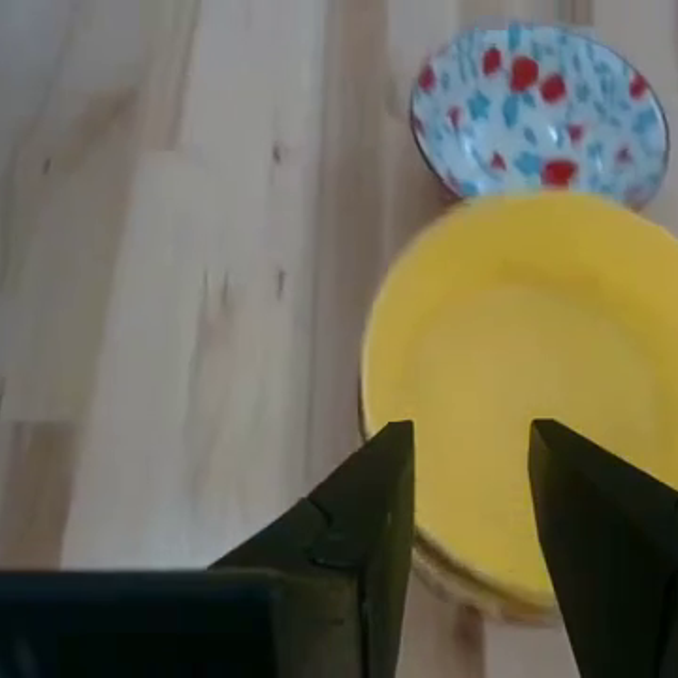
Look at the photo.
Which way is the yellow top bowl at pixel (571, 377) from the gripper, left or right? right
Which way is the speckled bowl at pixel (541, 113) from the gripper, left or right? right
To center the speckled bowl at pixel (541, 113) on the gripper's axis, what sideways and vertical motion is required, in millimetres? 53 right / 61 up
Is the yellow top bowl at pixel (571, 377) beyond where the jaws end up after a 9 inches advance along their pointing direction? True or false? false
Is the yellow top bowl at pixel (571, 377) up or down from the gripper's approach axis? down
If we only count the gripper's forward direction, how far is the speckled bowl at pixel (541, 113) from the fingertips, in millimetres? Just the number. 254
